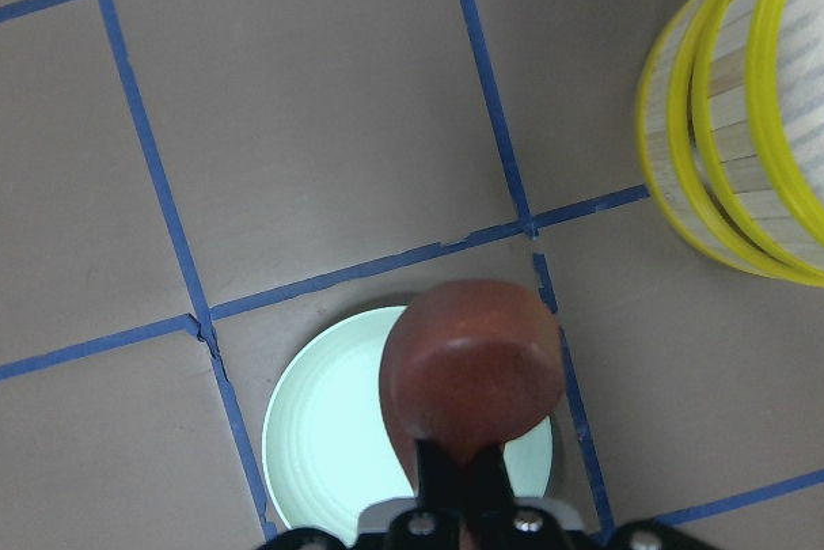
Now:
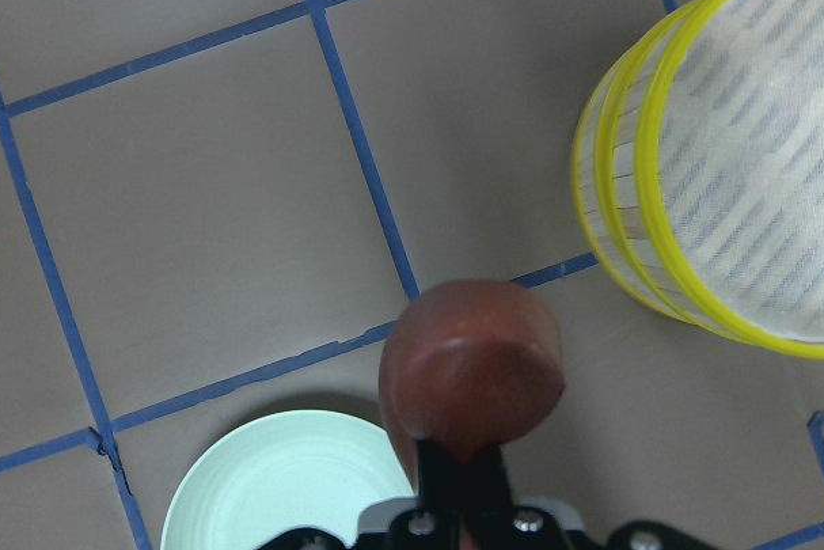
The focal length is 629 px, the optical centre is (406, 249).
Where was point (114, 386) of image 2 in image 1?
[214, 274]
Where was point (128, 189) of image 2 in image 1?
[234, 72]
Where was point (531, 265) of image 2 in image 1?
[642, 176]
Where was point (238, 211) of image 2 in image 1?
[347, 102]
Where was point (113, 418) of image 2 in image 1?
[212, 306]
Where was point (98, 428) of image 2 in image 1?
[196, 315]
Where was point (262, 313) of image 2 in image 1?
[367, 209]
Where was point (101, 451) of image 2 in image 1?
[199, 337]
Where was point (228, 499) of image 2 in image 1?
[325, 390]
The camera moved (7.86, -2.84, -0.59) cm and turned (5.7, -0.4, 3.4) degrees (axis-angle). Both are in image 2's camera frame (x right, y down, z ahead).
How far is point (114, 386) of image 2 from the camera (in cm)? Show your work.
In image 1: (214, 274)
Lens distortion: small
Without the rotation = (214, 274) rotated by (-5.7, 0.4, -3.4) degrees = (221, 348)
Shift in x = 221 - 114 = 107 px
Pixels from centre = 221 - 406 = -185 px
Depth = (focal length * move right - pixels from centre * move ahead) / shift = (629 * 7.86 - (-185) * (-0.59)) / 107 = (4943.94 - 109.15) / 107 = 4834.79 / 107 = 45.2 cm
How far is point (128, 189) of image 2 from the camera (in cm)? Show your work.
In image 1: (234, 72)
Lens distortion: small
Without the rotation = (234, 72) rotated by (-5.7, 0.4, -3.4) degrees = (234, 148)
Shift in x = 234 - 128 = 106 px
Pixels from centre = 234 - 406 = -172 px
Depth = (focal length * move right - pixels from centre * move ahead) / shift = (629 * 7.86 - (-172) * (-0.59)) / 106 = (4943.94 - 101.48) / 106 = 4842.46 / 106 = 45.7 cm
